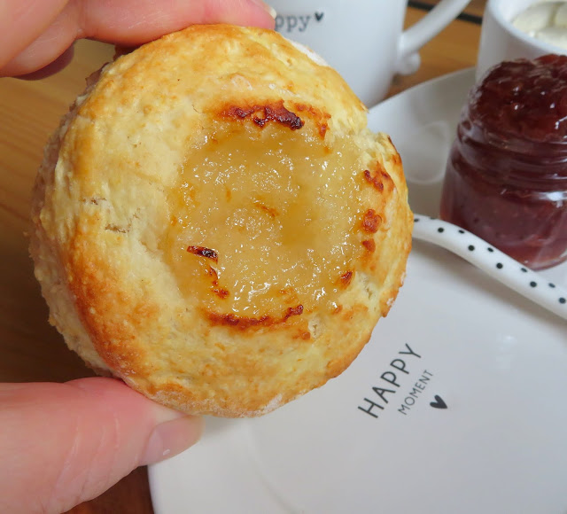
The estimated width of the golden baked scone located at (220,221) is 6.8 centimeters.
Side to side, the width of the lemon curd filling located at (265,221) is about 3.7 centimeters.
